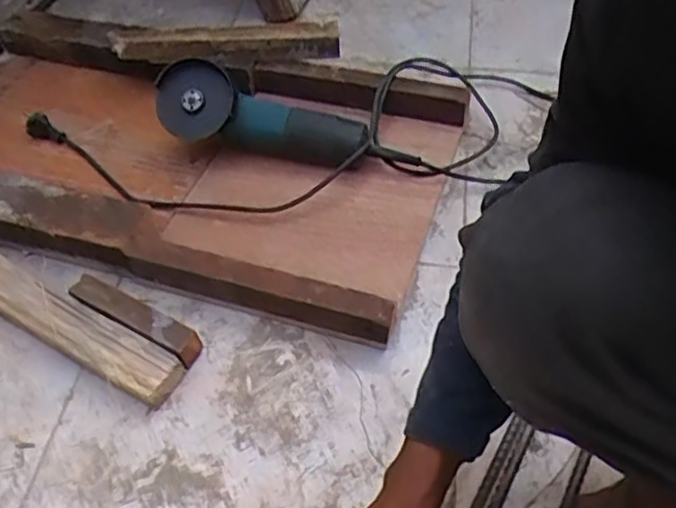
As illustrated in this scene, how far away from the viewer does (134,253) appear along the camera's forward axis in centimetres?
78.2

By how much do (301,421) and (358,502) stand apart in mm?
97

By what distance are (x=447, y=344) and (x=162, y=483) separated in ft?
1.073

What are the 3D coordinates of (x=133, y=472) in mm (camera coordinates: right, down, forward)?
(-196, 209, 654)

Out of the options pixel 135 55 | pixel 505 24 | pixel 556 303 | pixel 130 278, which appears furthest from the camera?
pixel 505 24

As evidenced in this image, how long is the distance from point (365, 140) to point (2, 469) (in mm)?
544

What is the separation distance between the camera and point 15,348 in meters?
0.750

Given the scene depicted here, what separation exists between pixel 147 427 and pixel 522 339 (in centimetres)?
47.4

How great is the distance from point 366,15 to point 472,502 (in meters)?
0.834

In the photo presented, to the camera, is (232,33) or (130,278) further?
(232,33)

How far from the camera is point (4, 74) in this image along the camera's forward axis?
1029mm

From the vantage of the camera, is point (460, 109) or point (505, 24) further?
point (505, 24)

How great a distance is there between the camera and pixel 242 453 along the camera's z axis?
26.28 inches

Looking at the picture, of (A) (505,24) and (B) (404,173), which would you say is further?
(A) (505,24)

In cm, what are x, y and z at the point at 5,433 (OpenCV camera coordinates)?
(-33.4, 18.0, 68.7)

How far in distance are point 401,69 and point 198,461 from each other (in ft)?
1.974

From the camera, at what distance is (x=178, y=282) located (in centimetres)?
77.4

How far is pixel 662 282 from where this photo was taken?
31.2 centimetres

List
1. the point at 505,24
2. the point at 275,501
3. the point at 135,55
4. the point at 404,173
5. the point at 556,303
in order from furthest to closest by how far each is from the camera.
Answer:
the point at 505,24 → the point at 135,55 → the point at 404,173 → the point at 275,501 → the point at 556,303

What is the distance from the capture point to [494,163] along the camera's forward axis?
3.023 ft

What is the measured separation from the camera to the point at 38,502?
640mm

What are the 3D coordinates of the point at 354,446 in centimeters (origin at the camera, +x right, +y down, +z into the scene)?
(1.6, 18.9, 66.8)

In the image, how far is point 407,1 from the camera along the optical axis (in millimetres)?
1205
